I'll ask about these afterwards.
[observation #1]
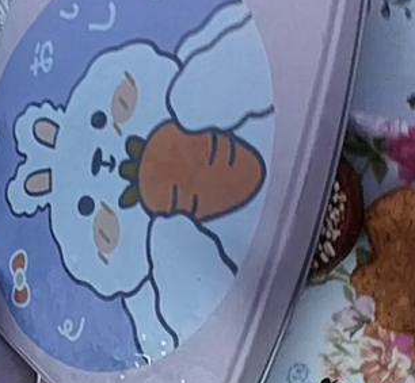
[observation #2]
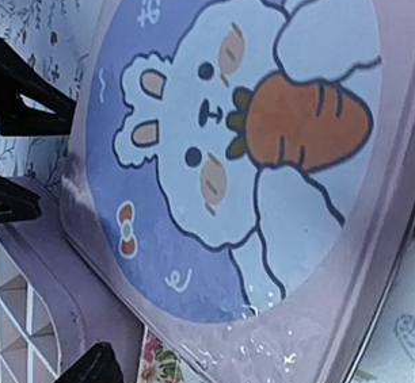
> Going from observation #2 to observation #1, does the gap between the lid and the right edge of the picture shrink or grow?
grow
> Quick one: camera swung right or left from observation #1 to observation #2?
left
